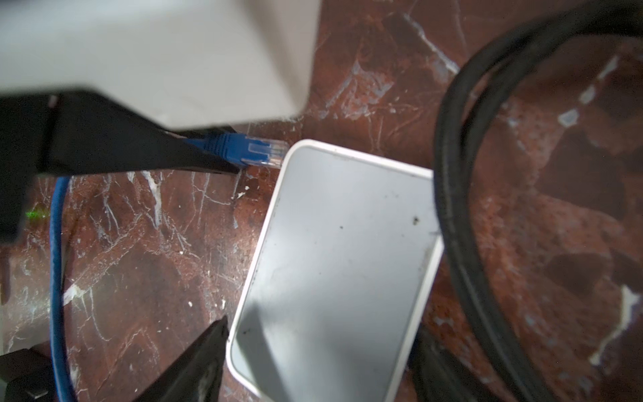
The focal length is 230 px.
How far off are the gripper fingertips from the blue connector? No need to be exact. Spell it out. Answer: Eight centimetres.
